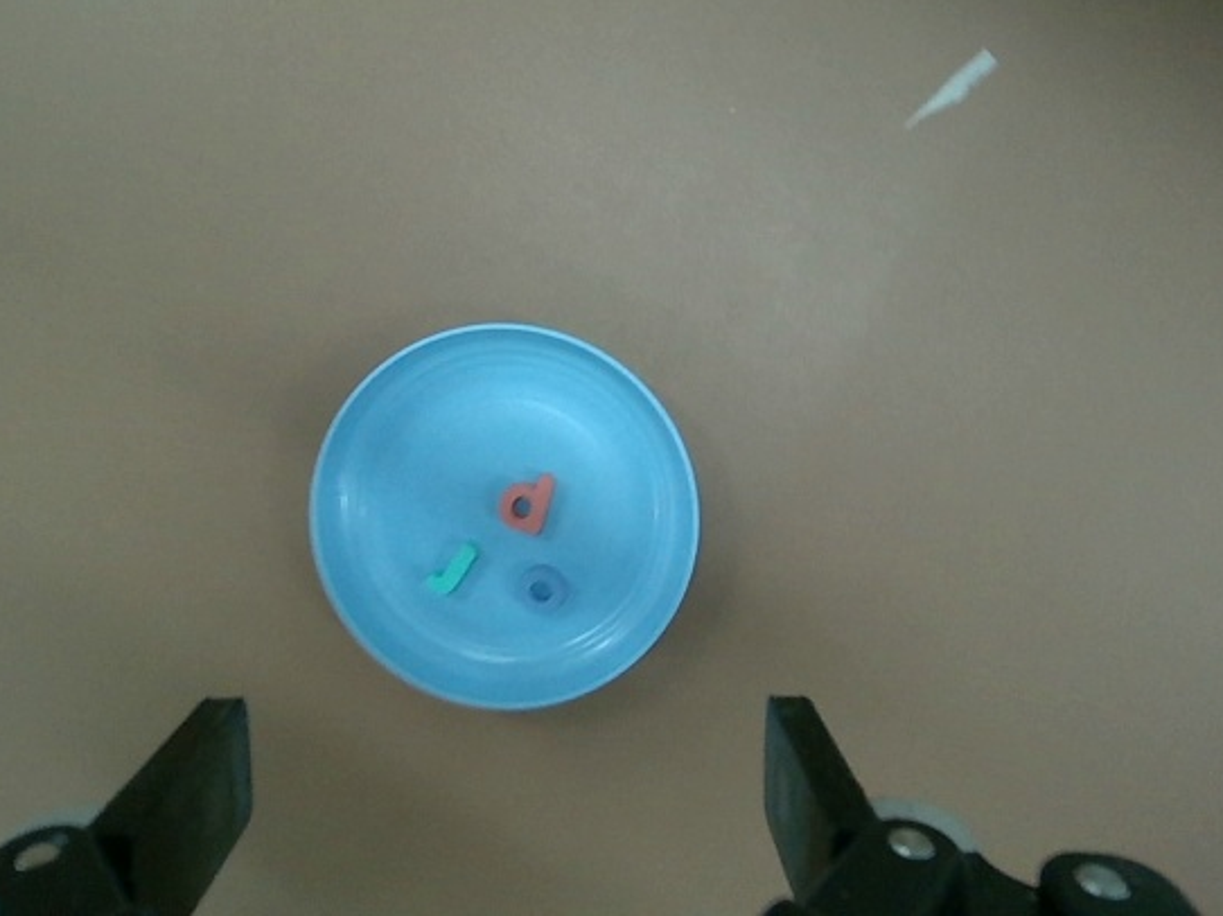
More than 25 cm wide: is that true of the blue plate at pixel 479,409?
no

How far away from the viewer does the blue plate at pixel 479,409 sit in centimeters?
about 46.0 cm

